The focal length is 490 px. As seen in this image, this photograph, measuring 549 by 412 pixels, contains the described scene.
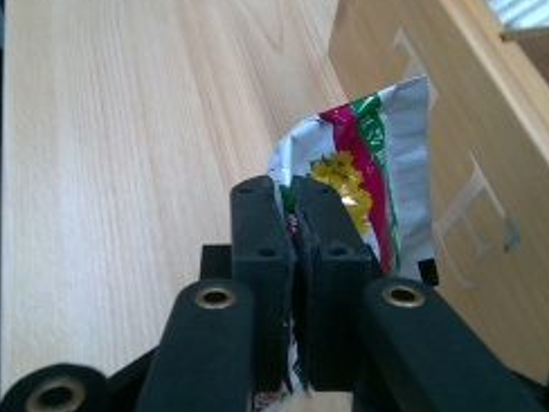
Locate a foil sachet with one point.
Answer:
[365, 154]

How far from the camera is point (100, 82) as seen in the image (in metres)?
0.209

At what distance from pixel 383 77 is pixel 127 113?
0.104 meters

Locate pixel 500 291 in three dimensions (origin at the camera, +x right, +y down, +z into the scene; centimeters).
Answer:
(6.1, 2.3, 13.8)

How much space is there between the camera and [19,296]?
0.525 feet

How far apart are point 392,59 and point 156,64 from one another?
10.6 cm

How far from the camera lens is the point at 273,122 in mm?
205

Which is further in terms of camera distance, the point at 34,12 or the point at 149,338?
the point at 34,12

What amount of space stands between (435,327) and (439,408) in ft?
0.045

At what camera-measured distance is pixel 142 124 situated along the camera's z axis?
0.199 metres

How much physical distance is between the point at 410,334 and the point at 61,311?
131 mm

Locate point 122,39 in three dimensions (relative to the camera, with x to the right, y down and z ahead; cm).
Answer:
(-7.2, -7.9, 22.3)

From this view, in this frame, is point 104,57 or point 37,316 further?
point 104,57

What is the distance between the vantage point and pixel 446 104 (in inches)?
5.67

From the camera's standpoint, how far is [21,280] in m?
0.163

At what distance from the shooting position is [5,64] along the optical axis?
20.9cm

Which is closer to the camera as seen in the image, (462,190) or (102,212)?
(462,190)

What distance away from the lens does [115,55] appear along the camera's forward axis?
0.218 meters
